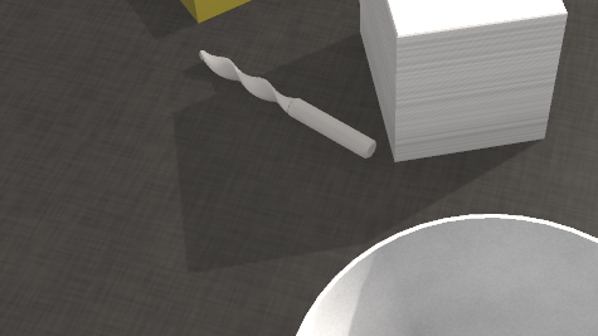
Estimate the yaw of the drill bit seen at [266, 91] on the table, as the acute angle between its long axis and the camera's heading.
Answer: 47°.
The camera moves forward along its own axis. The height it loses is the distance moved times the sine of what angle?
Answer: 52°.
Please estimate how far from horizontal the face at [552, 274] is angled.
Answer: 81°.
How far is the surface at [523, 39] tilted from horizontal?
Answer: 90°.
